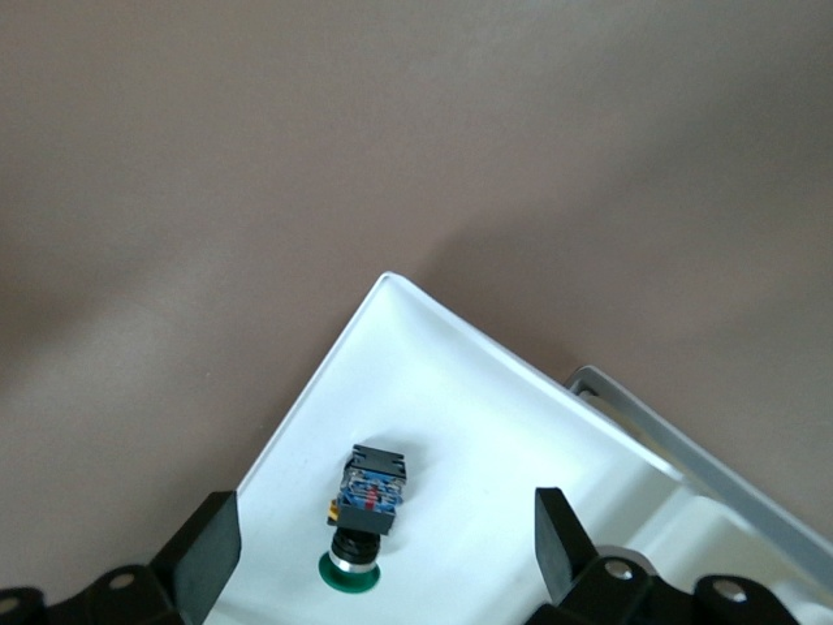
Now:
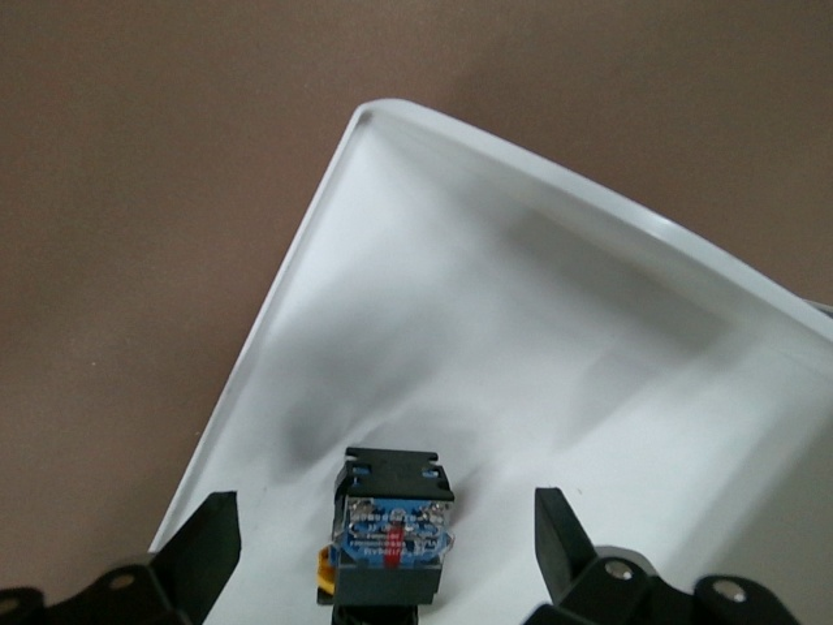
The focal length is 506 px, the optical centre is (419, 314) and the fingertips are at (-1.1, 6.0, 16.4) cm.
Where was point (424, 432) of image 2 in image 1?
[399, 443]
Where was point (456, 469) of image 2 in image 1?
[412, 464]
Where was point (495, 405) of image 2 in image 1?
[440, 431]
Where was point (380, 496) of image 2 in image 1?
[368, 469]
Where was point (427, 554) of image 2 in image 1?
[388, 505]
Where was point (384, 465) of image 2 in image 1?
[373, 456]
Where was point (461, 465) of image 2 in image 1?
[416, 462]
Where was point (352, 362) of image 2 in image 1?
[363, 403]
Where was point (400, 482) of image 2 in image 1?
[380, 466]
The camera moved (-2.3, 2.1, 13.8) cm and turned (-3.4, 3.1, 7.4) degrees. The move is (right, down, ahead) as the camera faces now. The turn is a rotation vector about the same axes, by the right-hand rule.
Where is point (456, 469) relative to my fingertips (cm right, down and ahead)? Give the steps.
Match in image 1: (412, 464)
Lens distortion: small
Without the rotation = (412, 464) rotated by (3.4, -3.1, -7.4) degrees = (402, 434)
Shift in x = 402 - 456 = -54 px
Pixels from centre = 402 - 419 = -17 px
Depth = (focal length · move right - pixels from centre · move ahead) / shift = (506 · (-2.3) - (-17) · 13.8) / (-54) = (-1163.8 - (-234.6)) / (-54) = -929.2 / (-54) = 17.2 cm
Right of the camera = (x - centre x) · depth / focal length = (456 - 419) · 17.2 / 506 = 1.3 cm
Down from the camera = (y - centre y) · depth / focal length = (469 - 314) · 17.2 / 506 = 5.3 cm
Offset = (right, down, depth) - fingertips = (1.3, 5.3, 17.2) - (-1.1, 6.0, 16.4) = (2.4, -0.7, 0.8) cm
Between the fingers? maybe
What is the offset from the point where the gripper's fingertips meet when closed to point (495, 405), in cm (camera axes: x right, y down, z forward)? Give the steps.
Match in image 1: (440, 431)
Lens distortion: small
Without the rotation = (440, 431) rotated by (3.4, -3.1, -7.4) degrees = (425, 398)
Shift in x = 425 - 495 = -70 px
Pixels from centre = 425 - 419 = 6 px
Depth = (focal length · move right - pixels from centre · move ahead) / shift = (506 · (-2.3) - 6 · 13.8) / (-70) = (-1163.8 - 82.8) / (-70) = -1246.6 / (-70) = 17.8 cm
Right of the camera = (x - centre x) · depth / focal length = (495 - 419) · 17.8 / 506 = 2.7 cm
Down from the camera = (y - centre y) · depth / focal length = (405 - 314) · 17.8 / 506 = 3.2 cm
Offset = (right, down, depth) - fingertips = (2.7, 3.2, 17.8) - (-1.1, 6.0, 16.4) = (3.8, -2.8, 1.4) cm
Between the fingers? no
